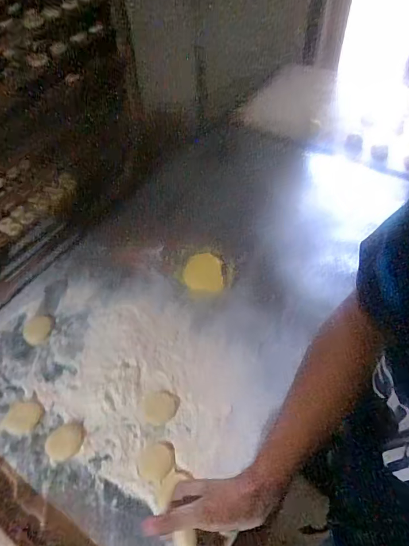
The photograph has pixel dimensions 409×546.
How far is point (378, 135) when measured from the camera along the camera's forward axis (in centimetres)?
111.8

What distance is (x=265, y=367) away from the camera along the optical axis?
0.72 meters

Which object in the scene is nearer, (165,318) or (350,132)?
(165,318)

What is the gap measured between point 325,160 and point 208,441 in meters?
0.86

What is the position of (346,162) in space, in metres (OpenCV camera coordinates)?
(0.425, -0.330, 1.118)

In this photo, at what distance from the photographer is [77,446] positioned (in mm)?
657

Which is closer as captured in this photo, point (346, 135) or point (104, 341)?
point (104, 341)

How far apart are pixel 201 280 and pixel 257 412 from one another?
12.21 inches

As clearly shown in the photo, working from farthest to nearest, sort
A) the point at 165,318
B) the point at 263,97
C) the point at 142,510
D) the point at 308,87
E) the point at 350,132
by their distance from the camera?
the point at 308,87, the point at 263,97, the point at 350,132, the point at 165,318, the point at 142,510

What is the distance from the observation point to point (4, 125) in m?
0.57

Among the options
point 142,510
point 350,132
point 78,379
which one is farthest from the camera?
point 350,132

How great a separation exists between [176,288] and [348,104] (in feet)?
2.54

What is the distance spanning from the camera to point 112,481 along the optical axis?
0.62 meters

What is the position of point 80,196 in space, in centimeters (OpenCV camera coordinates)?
(-25.9, -15.8, 77.6)

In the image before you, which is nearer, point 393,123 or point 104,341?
point 104,341

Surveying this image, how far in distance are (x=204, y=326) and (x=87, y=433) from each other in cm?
29.8

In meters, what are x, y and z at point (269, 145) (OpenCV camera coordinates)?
(0.184, -0.363, 1.059)

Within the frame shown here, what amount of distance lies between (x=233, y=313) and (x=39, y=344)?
418 millimetres

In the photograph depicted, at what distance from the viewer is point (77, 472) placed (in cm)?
63.6

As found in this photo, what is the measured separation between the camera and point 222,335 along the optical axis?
773mm

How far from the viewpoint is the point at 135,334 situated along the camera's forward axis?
0.76 meters

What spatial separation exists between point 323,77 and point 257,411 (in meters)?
1.37

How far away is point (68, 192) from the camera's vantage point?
75.6 cm
